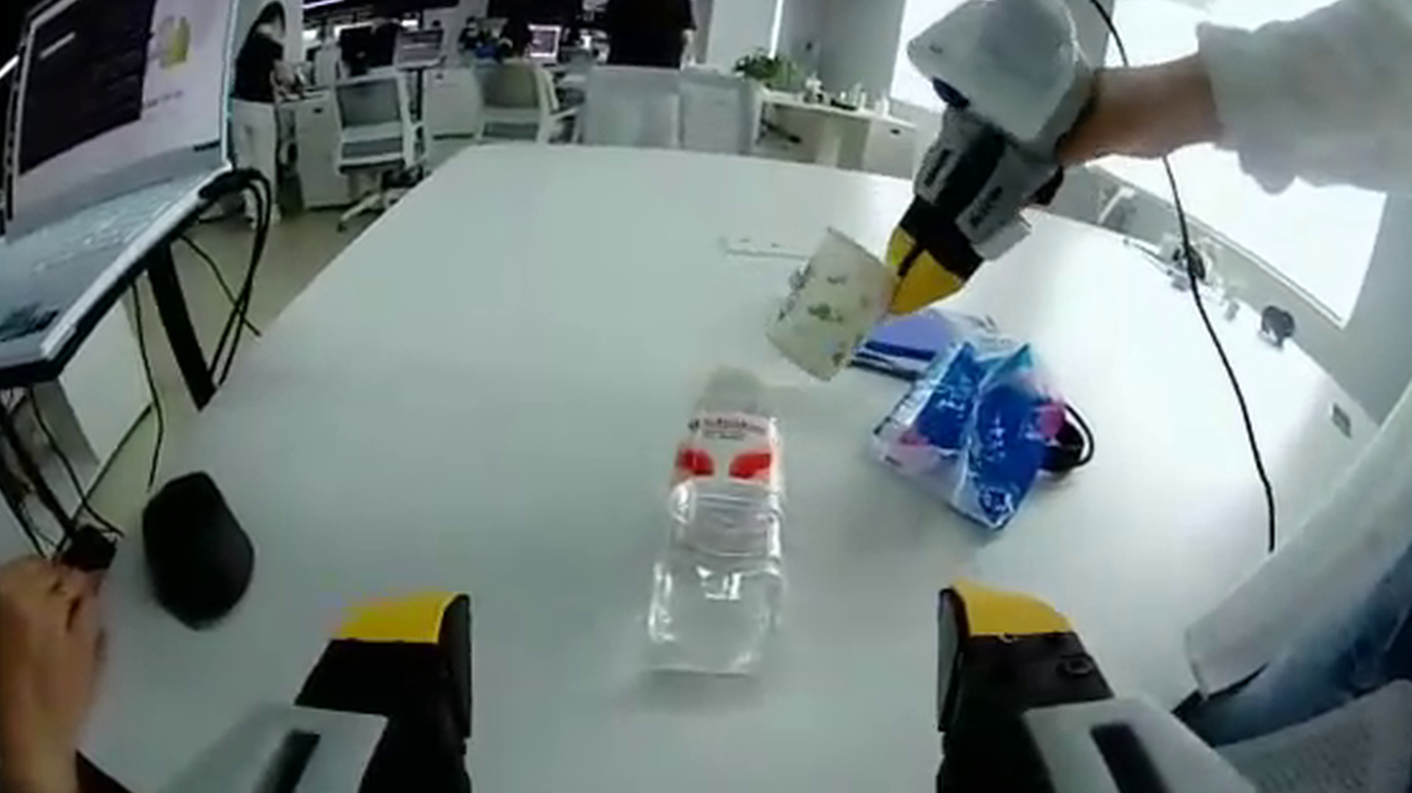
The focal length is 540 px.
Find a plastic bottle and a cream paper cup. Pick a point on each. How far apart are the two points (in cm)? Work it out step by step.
Plastic bottle: at (720, 572), depth ≈ 19.5 cm
Cream paper cup: at (837, 297), depth ≈ 31.3 cm
Gap in the image plane ≈ 14.0 cm
Depth gap = 31.3 - 19.5 = 11.8 cm
Straight-line distance = sqrt(gap in the image plane^2 + depth gap^2) = sqrt(14.0^2 + 11.8^2) = 18.3 cm
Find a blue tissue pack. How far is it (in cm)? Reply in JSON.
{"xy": [946, 437], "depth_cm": 31.6}
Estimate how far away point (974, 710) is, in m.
0.065
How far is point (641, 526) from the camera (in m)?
0.262
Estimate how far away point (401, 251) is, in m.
0.518
